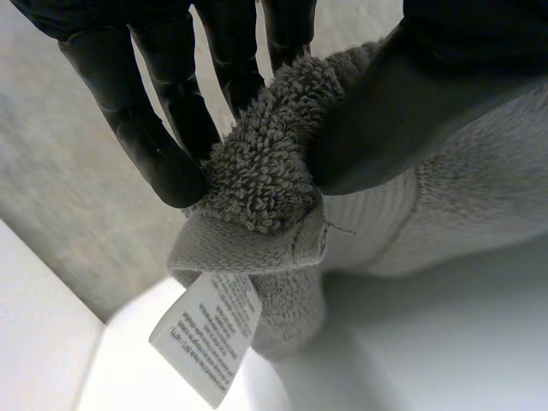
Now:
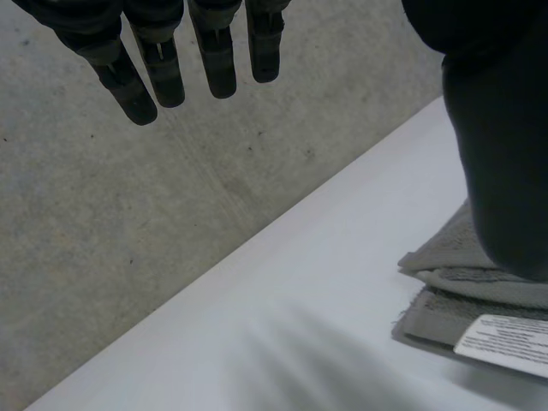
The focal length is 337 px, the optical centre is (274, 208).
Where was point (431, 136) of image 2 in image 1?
out of view
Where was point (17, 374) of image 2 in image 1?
[138, 264]
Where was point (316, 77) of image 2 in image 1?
out of view
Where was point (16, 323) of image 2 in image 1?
[136, 222]
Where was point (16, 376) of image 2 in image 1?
[137, 266]
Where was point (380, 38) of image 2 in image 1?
out of view
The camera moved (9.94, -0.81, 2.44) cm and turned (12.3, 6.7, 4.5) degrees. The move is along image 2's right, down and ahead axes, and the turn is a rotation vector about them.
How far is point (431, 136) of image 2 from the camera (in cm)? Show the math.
In image 1: out of view, so can't triangulate
Depth by eye ≈ 63.0 cm
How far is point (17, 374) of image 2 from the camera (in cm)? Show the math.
In image 1: (138, 264)
Lens distortion: small
Without the rotation = (138, 264) rotated by (-12.3, -6.7, -4.5) degrees = (87, 362)
Shift in x = 87 − 17 = 70 px
Pixels from centre = 87 − 274 = -187 px
Depth = (focal length × move right − pixels from centre × move ahead) ÷ shift = (337 × 9.94 − (-187) × 2.44) ÷ 70 = (3349.78 − (-456.28)) ÷ 70 = 3806.06 ÷ 70 = 54.4 cm
